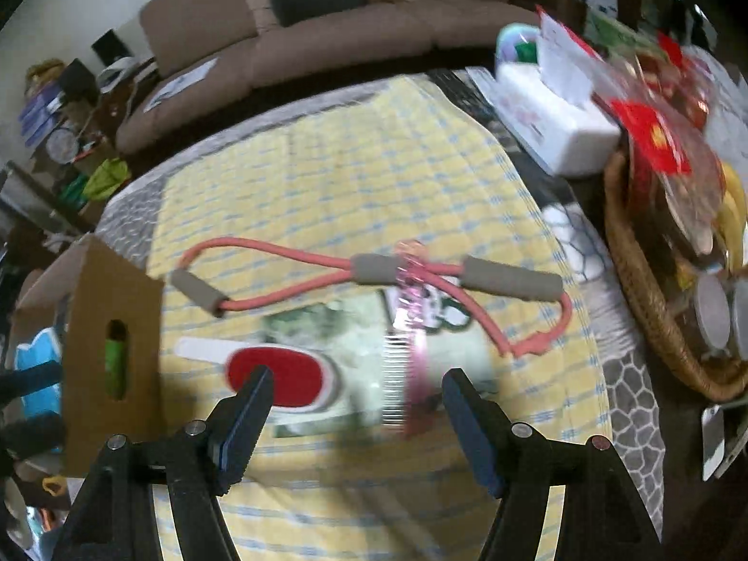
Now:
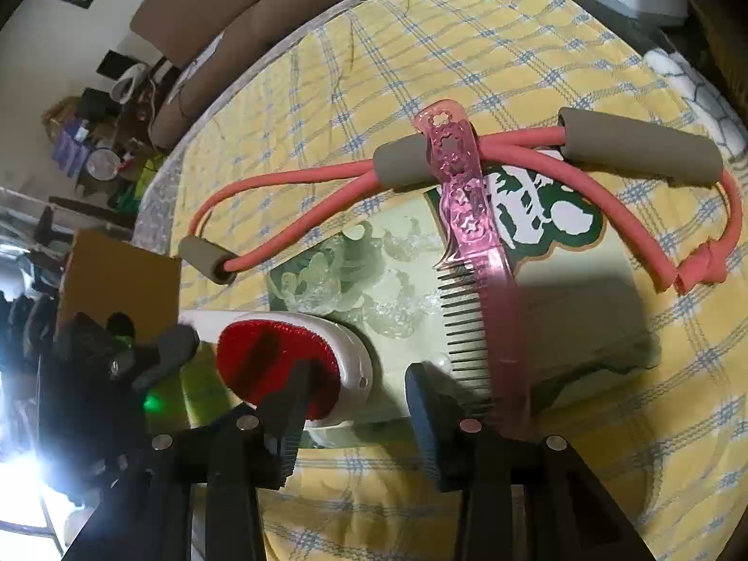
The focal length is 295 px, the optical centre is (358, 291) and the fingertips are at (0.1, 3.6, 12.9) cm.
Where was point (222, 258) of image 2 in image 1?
[219, 299]
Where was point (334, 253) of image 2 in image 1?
[317, 315]
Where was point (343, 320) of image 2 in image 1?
[324, 355]
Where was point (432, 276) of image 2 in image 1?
[381, 338]
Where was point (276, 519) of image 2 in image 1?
[275, 479]
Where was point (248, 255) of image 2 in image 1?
[242, 301]
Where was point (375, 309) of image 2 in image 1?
[342, 351]
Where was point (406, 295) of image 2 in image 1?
[362, 346]
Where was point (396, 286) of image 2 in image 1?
[357, 340]
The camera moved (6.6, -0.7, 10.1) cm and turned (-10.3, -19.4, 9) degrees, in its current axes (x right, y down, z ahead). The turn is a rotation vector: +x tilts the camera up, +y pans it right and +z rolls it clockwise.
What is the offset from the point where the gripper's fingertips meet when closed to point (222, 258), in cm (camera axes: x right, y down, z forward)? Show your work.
Same point in image 1: (219, 299)
Lens distortion: small
Corrected for the turn = (219, 299) rotated by (10.3, 19.4, -9) degrees = (326, 259)
Shift in x = 326 − 222 = 104 px
Pixels from centre = 326 − 358 = -32 px
Depth = (focal length × move right − pixels from centre × move ahead) / shift = (295 × 6.6 − (-32) × 10.1) / 104 = (1947 − (-323.2)) / 104 = 2270.2 / 104 = 21.8 cm
Right of the camera ≈ -10.9 cm
Down from the camera ≈ -2.7 cm
Offset = (right, down, depth) − fingertips = (-10.9, -2.7, 21.8) − (0.1, 3.6, 12.9) = (-11.0, -6.3, 8.9) cm
Is that point where the fingertips would close? no
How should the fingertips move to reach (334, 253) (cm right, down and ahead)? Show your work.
Same point in image 1: (317, 315)
Lens distortion: small
Corrected for the turn = (317, 315) rotated by (10.3, 19.4, -9) degrees = (418, 260)
Shift in x = 418 − 334 = 84 px
Pixels from centre = 418 − 358 = 60 px
Depth = (focal length × move right − pixels from centre × move ahead) / shift = (295 × 6.6 − 60 × 10.1) / 84 = (1947 − 606) / 84 = 1341 / 84 = 16.0 cm
Right of the camera = (x − centre x) × depth / focal length = (334 − 358) × 16.0 / 295 = -1.3 cm
Down from the camera = (y − centre y) × depth / focal length = (253 − 291) × 16.0 / 295 = -2.1 cm
Offset = (right, down, depth) − fingertips = (-1.3, -2.1, 16.0) − (0.1, 3.6, 12.9) = (-1.4, -5.7, 3.1) cm
Is that point where the fingertips would close? no
